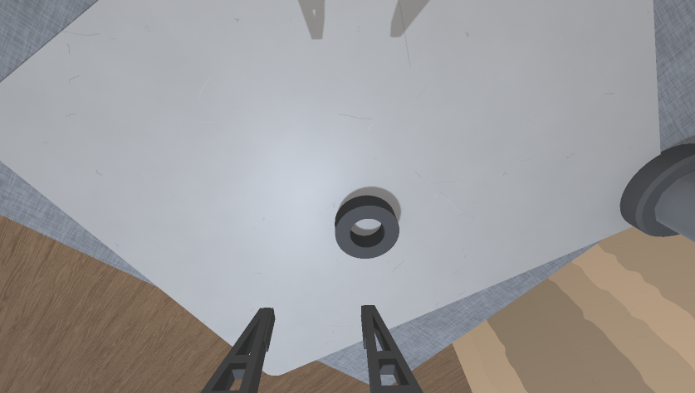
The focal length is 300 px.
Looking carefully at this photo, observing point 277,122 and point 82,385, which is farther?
point 82,385

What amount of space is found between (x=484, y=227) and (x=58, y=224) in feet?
1.322

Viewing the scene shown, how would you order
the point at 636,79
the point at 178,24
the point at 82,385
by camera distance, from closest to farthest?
1. the point at 178,24
2. the point at 636,79
3. the point at 82,385

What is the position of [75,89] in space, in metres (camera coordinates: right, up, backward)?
(-0.199, 0.078, -0.216)

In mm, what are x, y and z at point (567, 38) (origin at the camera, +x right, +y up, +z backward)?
(163, 117, -220)

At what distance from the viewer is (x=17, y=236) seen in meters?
1.343

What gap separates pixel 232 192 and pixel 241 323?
171mm

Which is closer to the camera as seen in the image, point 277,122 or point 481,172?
point 277,122

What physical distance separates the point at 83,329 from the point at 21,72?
2.070 m

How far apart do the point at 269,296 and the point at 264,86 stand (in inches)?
8.62

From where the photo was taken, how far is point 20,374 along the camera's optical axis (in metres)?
1.787

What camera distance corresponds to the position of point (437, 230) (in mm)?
295

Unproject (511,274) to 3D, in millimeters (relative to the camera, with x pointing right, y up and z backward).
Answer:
(183, -87, -330)

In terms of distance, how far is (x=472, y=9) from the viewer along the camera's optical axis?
20.8 centimetres

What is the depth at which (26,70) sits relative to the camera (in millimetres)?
209

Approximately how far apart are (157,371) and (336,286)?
217.9cm

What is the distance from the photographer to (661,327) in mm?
457

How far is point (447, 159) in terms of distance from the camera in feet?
0.853

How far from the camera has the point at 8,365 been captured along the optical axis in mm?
1743

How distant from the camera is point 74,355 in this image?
5.694ft

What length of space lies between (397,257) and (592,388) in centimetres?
45.4

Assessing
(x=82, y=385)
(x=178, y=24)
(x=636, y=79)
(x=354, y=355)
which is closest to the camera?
(x=178, y=24)
